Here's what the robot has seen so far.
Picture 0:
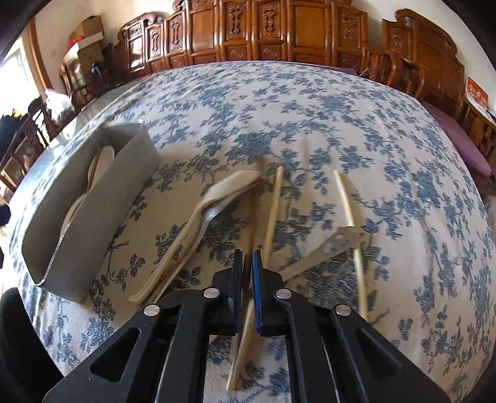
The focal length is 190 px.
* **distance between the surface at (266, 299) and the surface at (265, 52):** 130.9 cm
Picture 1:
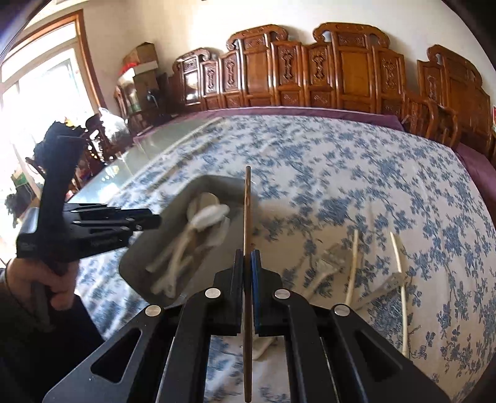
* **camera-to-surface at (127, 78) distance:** 134.1 cm
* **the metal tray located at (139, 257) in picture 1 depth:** 23.6 cm
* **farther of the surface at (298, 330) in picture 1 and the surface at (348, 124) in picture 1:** the surface at (348, 124) in picture 1
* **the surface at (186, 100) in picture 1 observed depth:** 163.1 cm
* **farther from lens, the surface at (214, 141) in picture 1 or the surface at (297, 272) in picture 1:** the surface at (214, 141) in picture 1
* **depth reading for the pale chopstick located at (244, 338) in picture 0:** 10.6 cm
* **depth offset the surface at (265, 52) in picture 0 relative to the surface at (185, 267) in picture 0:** 75.2 cm
